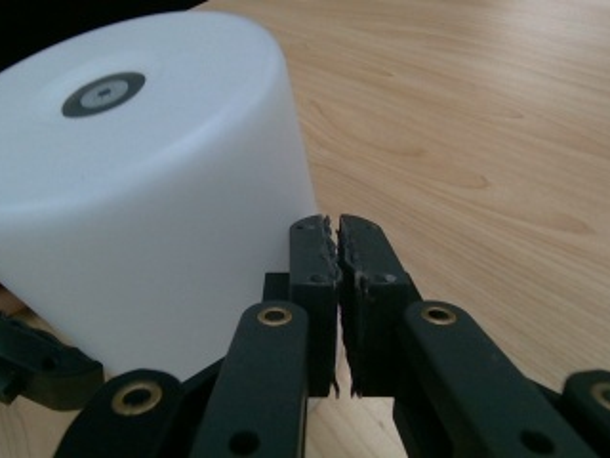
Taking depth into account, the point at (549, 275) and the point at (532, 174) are 6.4 centimetres apart.
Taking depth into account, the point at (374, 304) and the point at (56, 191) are 6.5 centimetres apart.
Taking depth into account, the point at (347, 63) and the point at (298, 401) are 31.6 centimetres apart.
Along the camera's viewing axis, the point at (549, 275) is 17.5 centimetres out.
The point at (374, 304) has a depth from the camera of 7.6 centimetres.
